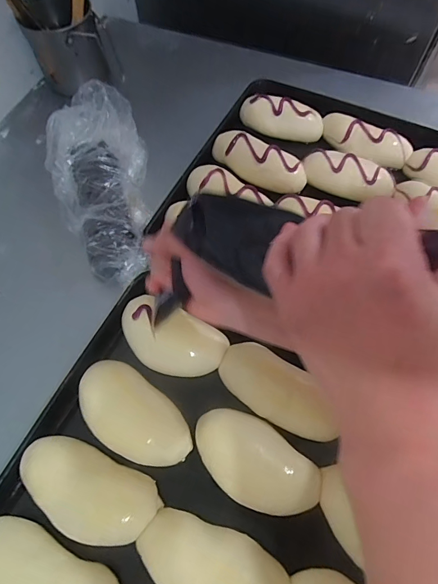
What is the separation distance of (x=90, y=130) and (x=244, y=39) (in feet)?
2.028

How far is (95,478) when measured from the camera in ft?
1.208

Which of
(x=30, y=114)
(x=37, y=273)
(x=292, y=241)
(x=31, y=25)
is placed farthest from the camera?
(x=30, y=114)

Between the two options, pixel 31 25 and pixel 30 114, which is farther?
pixel 30 114

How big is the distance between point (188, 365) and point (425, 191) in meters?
0.421

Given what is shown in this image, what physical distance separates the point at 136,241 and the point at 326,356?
0.348m

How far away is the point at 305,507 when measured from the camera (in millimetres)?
368

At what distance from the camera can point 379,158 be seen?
566 millimetres

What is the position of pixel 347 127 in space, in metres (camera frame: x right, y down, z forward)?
(0.210, -0.269, 0.591)

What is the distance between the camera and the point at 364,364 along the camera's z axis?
17.5 cm

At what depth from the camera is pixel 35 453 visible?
371 mm

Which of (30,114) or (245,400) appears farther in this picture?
(30,114)

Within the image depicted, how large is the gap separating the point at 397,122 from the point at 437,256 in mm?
518

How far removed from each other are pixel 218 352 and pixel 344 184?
31.8 centimetres

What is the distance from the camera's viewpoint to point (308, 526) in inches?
14.70

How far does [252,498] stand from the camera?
363 millimetres

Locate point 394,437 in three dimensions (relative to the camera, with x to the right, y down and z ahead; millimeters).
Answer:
(80, 66, 165)

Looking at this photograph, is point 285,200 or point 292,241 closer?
point 292,241

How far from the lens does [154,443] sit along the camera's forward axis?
391mm

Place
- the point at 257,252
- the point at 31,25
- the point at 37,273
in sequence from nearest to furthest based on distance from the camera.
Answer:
the point at 257,252, the point at 37,273, the point at 31,25

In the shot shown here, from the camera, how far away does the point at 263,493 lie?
36.5 cm

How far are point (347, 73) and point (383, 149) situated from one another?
23.2 centimetres

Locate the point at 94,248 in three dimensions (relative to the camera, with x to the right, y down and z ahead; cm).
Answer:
(-15.7, -5.5, 46.3)
